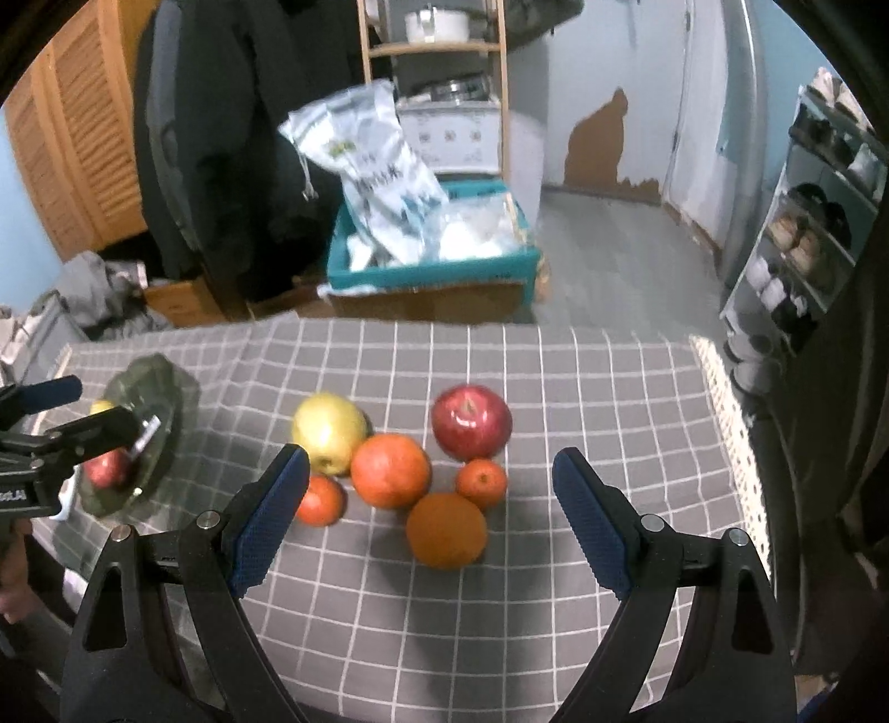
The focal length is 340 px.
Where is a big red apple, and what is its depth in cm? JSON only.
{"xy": [472, 422], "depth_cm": 27.7}
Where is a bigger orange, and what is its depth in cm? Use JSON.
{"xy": [391, 470], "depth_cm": 25.8}
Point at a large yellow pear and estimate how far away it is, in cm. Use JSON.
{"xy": [329, 425], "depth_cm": 27.4}
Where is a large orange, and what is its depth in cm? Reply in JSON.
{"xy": [447, 531], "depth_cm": 22.6}
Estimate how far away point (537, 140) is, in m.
0.876
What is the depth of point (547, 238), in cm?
117.8
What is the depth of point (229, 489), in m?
0.280
